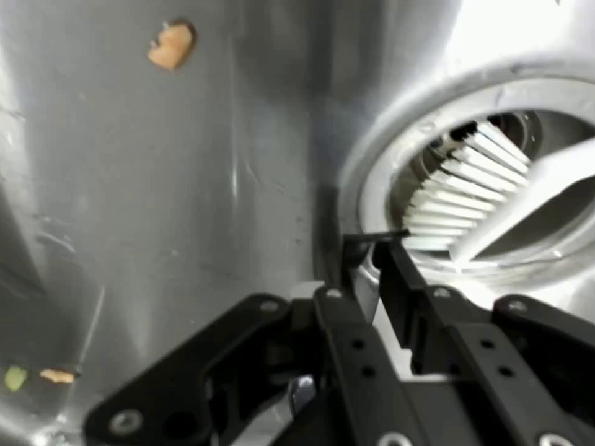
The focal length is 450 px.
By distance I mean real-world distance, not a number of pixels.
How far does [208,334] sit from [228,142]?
0.084m

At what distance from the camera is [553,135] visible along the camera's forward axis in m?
0.171

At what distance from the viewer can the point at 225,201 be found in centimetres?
19.0

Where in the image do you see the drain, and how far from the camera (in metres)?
(372, 186), 0.186 metres

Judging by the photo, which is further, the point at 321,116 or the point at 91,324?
the point at 91,324

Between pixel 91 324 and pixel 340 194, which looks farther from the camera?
pixel 91 324

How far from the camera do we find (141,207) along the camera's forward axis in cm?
19.2

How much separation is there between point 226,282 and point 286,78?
11.6cm

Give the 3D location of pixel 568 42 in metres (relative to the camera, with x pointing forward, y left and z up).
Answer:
(0.144, -0.083, 0.056)

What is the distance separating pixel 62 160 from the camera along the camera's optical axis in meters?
0.173

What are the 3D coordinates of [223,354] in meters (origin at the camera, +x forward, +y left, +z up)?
(0.099, 0.016, -0.029)

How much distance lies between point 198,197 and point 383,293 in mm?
84

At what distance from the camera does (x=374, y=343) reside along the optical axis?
9.8 centimetres

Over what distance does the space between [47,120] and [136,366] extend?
188mm

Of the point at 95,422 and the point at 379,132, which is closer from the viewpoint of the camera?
the point at 95,422

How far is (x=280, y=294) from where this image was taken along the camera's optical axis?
0.238m

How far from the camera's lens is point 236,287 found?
0.765ft

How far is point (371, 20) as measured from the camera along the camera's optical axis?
5.45 inches
